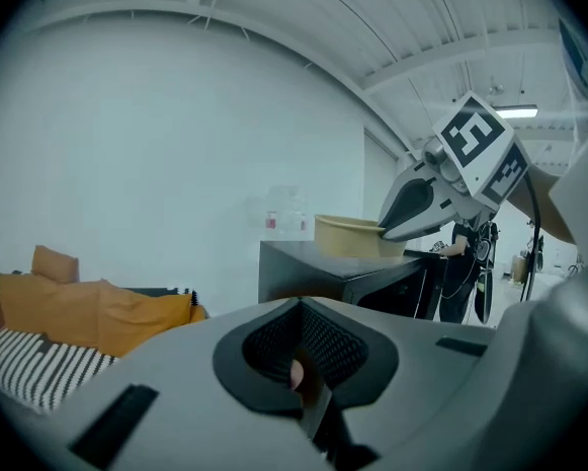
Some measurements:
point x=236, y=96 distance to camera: 78.6cm
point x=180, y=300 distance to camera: 70.5cm
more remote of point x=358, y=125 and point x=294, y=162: Point x=358, y=125
